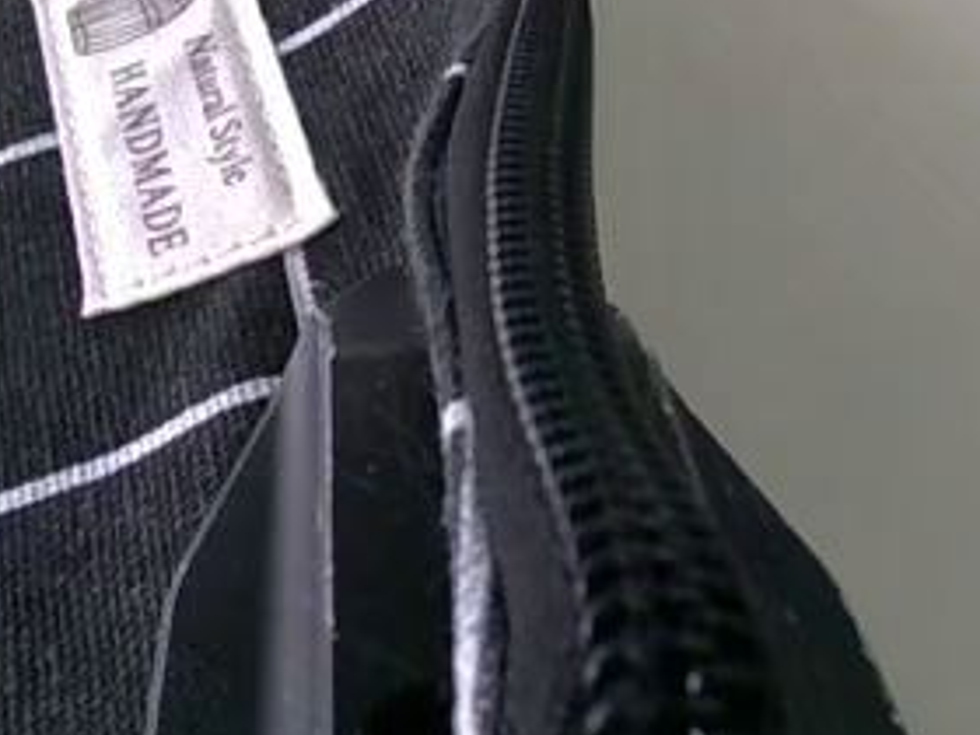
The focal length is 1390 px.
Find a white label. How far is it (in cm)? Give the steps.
Position in the image: (187, 162)
Endpoints: (61, 140), (279, 62)
Size in the image = √((279 − 61)² + (140 − 62)²) = 232 px
Real size ≈ 2.4 cm
Distance from the camera = focal length × real size / size in the image = 1390 × 2.4 / 232 = 14.4 cm
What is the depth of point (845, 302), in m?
0.13
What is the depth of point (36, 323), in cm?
12.8
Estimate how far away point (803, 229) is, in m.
0.13
